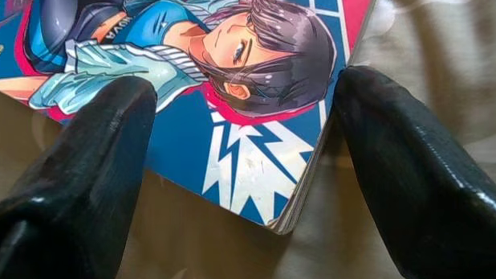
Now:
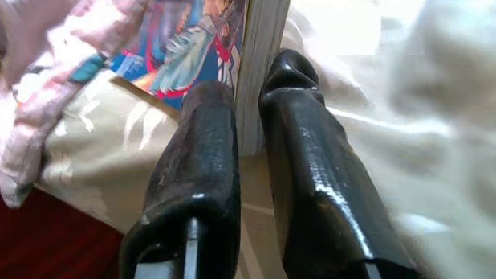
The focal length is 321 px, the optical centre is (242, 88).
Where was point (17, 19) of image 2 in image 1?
out of view
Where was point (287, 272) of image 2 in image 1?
on the gripper
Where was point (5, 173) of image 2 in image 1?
out of view
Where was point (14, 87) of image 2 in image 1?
out of view
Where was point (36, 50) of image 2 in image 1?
out of view
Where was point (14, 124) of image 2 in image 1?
out of view
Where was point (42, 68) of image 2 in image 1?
out of view
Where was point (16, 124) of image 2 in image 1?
out of view
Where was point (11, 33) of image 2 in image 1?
out of view
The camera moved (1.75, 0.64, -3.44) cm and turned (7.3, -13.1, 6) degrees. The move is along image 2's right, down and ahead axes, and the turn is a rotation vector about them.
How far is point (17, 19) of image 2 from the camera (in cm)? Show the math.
Same point in image 1: out of view, so can't triangulate
Depth by eye ≈ 32.0 cm
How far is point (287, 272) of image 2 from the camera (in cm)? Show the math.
Same point in image 1: it moves with the camera, so can't triangulate
Depth by eye ≈ 6.8 cm
